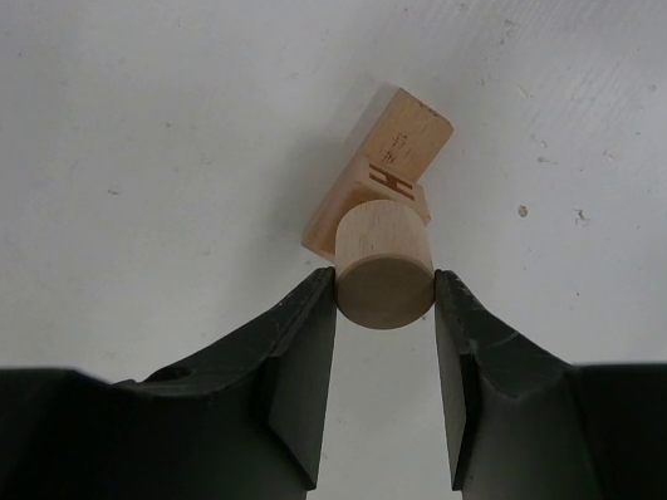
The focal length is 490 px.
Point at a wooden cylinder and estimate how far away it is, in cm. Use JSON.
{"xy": [383, 264], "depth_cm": 13.4}
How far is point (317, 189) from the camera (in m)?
0.207
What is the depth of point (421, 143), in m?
0.188
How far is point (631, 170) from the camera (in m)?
0.213
